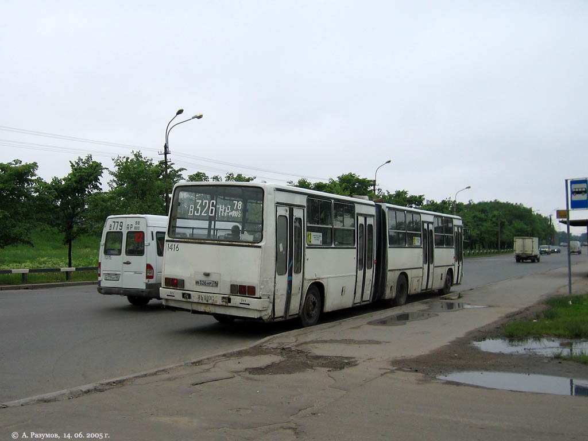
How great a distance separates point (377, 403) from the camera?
5.92 m

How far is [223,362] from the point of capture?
316 inches

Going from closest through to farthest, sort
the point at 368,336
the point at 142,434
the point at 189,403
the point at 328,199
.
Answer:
the point at 142,434
the point at 189,403
the point at 368,336
the point at 328,199

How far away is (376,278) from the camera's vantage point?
15.3 metres

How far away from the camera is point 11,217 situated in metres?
24.8

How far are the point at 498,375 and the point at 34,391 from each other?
5951 mm

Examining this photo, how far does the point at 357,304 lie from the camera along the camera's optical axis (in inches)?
554

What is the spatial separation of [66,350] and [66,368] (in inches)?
56.5

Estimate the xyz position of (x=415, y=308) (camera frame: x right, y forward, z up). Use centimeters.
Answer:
(348, 1542, -252)

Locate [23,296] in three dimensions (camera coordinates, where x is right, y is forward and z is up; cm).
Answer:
(-935, 1864, -261)

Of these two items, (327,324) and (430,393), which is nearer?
(430,393)

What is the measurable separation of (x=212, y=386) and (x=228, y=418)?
131 cm

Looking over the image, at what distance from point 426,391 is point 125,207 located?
2571 centimetres

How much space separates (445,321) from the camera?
12.5 m

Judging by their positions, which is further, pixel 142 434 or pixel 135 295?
pixel 135 295

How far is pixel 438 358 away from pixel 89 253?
4989 cm

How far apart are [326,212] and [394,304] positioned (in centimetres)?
531

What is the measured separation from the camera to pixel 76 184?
29609mm

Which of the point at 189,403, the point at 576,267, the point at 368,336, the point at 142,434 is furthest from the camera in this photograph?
the point at 576,267

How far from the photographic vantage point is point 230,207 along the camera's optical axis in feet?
35.3

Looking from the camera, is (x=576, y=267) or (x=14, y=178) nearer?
(x=14, y=178)

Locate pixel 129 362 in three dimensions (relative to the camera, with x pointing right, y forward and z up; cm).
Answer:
(-259, 848, -223)

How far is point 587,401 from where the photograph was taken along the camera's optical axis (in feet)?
19.5
